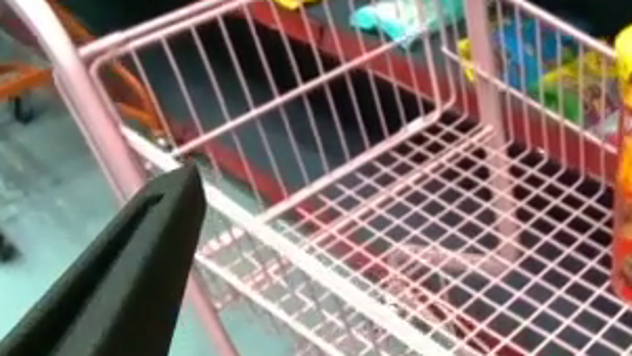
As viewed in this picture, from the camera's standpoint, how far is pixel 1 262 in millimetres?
1545

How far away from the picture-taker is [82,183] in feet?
5.524

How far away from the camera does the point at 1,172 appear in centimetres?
176.5

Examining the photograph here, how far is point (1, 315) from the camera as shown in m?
1.439

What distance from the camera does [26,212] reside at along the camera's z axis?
164.6 centimetres
